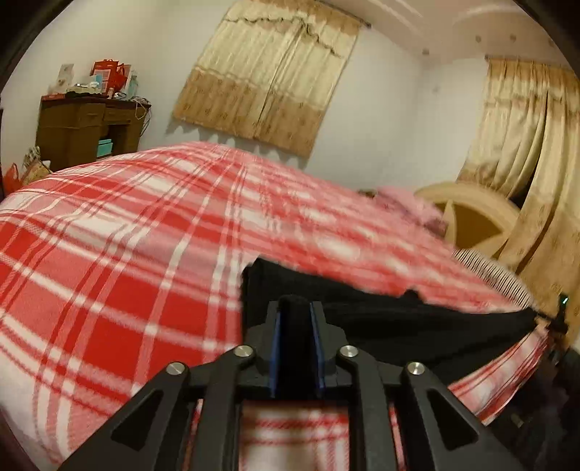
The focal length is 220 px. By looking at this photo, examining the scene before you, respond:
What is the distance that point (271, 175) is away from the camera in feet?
2.64

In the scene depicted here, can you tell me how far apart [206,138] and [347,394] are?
2.47 m

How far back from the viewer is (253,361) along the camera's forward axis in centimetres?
7.2

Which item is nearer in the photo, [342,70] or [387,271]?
[387,271]

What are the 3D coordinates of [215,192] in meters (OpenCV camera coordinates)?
(-0.139, -0.103, 0.379)

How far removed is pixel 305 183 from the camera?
1.01 metres

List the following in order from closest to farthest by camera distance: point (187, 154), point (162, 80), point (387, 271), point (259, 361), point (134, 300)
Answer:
point (259, 361) < point (134, 300) < point (387, 271) < point (187, 154) < point (162, 80)

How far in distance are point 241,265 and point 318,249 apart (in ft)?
0.56

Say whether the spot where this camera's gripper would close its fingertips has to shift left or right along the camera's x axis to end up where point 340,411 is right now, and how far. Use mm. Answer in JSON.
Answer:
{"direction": "right", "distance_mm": 31}

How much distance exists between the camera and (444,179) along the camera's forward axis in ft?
5.27

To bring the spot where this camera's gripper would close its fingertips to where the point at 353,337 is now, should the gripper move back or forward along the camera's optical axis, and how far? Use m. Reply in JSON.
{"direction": "forward", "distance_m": 0.048}

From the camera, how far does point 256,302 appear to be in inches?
6.49

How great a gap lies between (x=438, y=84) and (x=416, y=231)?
219.3 cm

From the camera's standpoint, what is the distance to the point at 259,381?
0.207ft

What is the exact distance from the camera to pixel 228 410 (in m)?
0.05

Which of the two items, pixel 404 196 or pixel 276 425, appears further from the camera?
pixel 404 196

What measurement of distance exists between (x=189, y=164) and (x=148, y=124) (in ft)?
7.13

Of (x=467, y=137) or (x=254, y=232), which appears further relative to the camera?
(x=467, y=137)

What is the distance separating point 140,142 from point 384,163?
2857 millimetres

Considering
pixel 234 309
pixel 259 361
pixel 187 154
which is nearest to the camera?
pixel 259 361

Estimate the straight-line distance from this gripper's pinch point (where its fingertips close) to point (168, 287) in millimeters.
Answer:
91

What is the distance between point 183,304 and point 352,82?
2.71 m

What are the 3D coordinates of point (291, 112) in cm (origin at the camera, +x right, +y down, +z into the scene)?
(-0.4, -140.4, 197.5)

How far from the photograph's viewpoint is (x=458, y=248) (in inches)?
53.36

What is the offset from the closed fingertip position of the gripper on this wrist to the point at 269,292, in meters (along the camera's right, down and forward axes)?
(-0.018, -0.001, 0.044)

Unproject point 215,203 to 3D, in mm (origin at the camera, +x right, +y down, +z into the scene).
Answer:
(-121, -72, 332)

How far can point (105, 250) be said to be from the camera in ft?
0.42
